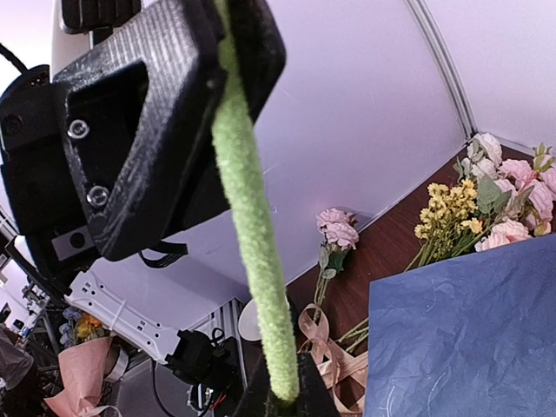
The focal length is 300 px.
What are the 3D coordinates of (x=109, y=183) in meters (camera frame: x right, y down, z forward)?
(-0.050, -0.007, 0.075)

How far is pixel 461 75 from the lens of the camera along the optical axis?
0.54 metres

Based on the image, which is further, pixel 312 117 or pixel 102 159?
pixel 312 117

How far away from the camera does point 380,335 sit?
354 millimetres

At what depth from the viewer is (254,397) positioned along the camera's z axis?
0.06 meters

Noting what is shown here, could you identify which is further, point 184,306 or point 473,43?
point 184,306

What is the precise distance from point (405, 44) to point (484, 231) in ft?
1.37

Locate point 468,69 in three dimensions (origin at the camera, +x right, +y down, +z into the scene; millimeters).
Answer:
(407, -299, 507)

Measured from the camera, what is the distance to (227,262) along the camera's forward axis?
2.146 feet

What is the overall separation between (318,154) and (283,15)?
0.28 m

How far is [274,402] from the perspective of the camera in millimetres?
67

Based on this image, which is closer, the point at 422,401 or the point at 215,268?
the point at 422,401

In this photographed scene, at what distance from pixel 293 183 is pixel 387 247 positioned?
227 mm

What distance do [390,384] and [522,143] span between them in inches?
21.76

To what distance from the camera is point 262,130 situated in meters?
0.55

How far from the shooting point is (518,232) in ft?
1.04

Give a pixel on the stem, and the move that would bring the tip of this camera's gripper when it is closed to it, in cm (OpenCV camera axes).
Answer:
(252, 261), offset (-0.7, -4.4, -3.7)

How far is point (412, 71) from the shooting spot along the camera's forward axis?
21.93 inches
